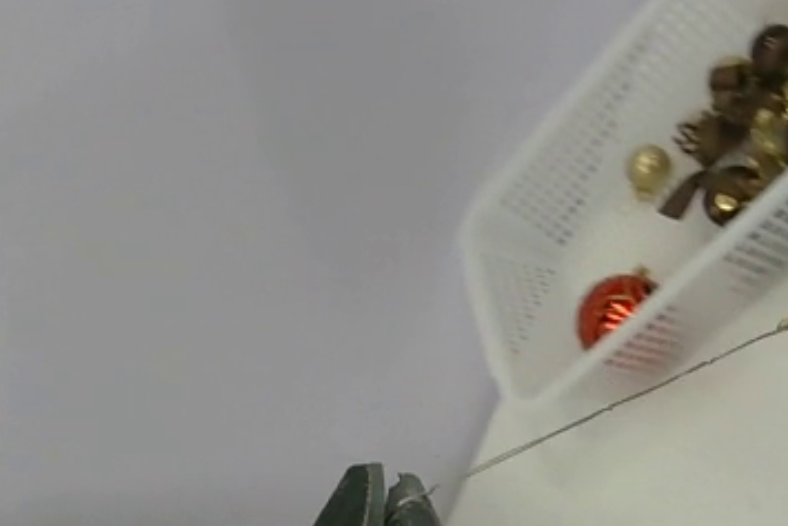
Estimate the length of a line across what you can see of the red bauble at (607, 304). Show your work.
True size: about 7.1 cm
Edge pixels: (578, 334), (642, 270)
Apparent size = sqrt((642 - 578)^2 + (334 - 270)^2) = 91 px
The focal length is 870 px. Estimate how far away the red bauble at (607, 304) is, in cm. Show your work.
Distance from the camera = focal length * true size / apparent size = 870 * 7.1 / 91 = 67.9 cm
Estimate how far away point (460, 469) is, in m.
0.887
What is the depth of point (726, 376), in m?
0.650
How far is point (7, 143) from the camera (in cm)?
65.5
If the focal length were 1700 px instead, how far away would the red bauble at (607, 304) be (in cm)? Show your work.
Distance from the camera = focal length * true size / apparent size = 1700 * 7.1 / 91 = 132.6 cm
